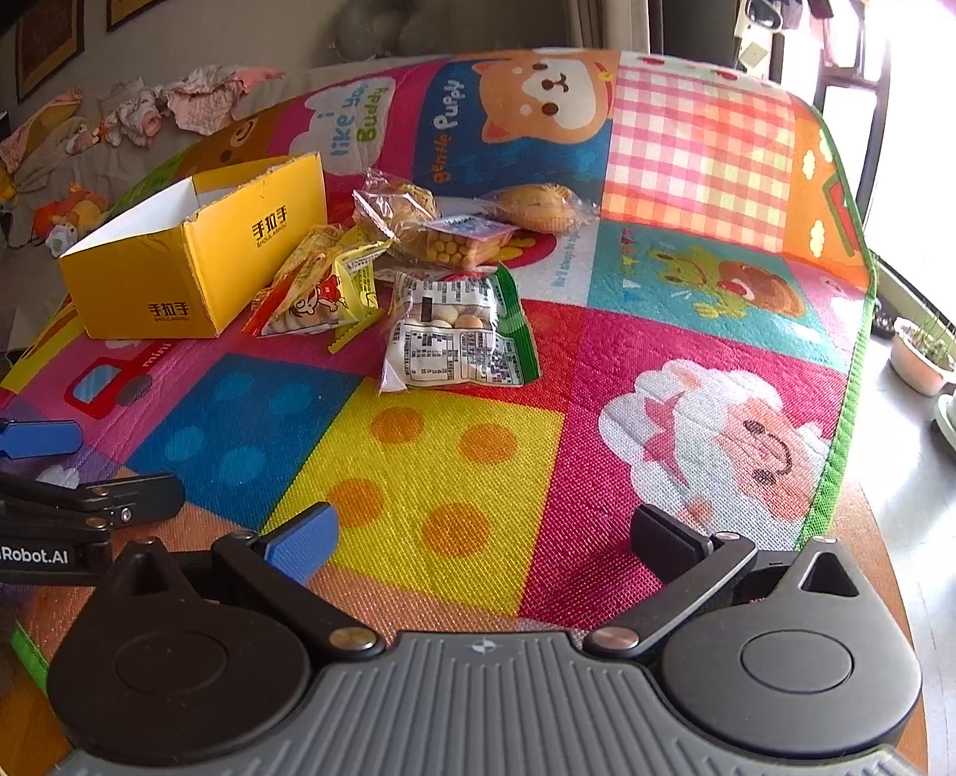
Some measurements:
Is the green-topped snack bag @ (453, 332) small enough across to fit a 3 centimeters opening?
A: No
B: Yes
A

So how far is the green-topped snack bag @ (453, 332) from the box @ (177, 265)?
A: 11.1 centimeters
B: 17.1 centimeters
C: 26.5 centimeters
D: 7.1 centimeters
B

